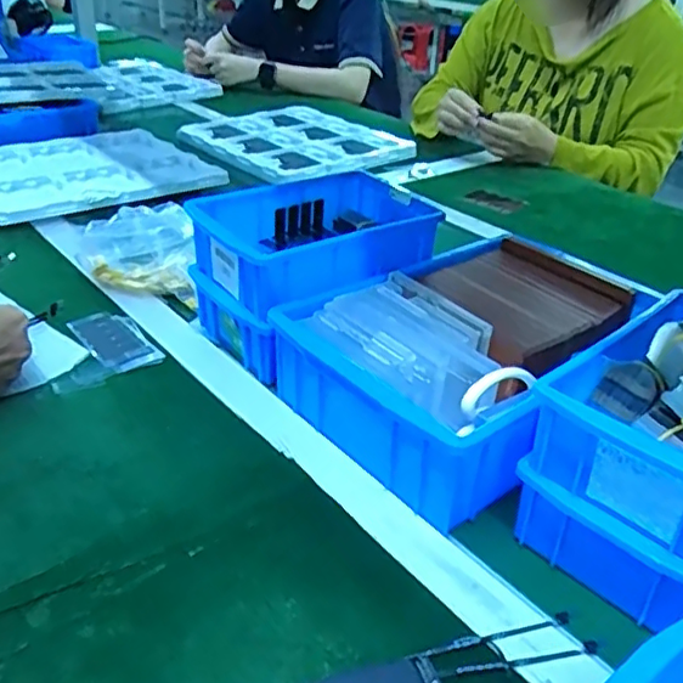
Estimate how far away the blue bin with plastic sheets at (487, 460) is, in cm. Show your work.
Edges: (559, 255), (382, 485)
True size: about 23.2 cm
Size in the image = sqrt((559 - 382)^2 + (485 - 255)^2) = 290 px
Focal length: about 690 px
Distance from the camera = focal length * true size / size in the image = 690 * 23.2 / 290 = 55.2 cm
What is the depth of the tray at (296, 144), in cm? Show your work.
Edges: (176, 133), (416, 153)
True size: about 41.2 cm
Size in the image = sqrt((416 - 176)^2 + (153 - 133)^2) = 241 px
Distance from the camera = focal length * true size / size in the image = 690 * 41.2 / 241 = 118.0 cm
